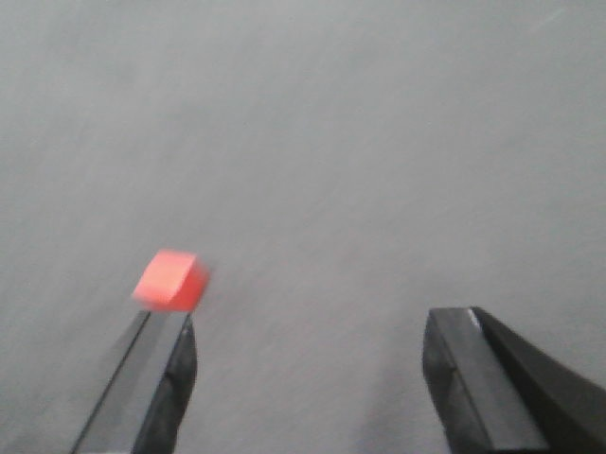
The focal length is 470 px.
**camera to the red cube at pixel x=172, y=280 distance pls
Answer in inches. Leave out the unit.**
14.6

